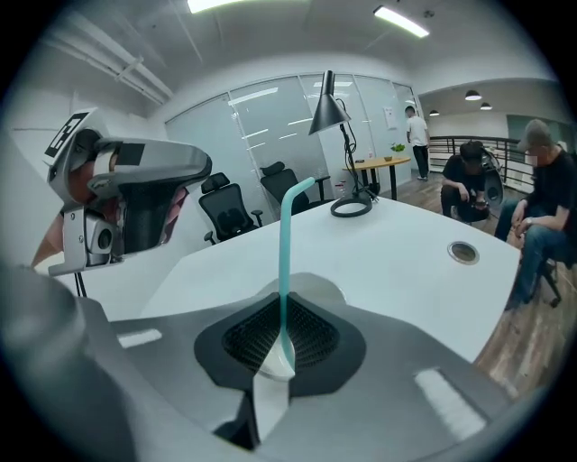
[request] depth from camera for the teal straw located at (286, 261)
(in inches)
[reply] Approx. 4.1 inches
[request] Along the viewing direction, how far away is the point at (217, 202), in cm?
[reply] Approx. 149.4 centimeters
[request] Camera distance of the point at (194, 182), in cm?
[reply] Approx. 10.8 centimeters
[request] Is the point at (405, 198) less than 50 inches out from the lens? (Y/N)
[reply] N
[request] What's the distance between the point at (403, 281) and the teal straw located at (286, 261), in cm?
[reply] Approx. 19.4 centimeters
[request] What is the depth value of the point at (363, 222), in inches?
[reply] Approx. 13.6 inches
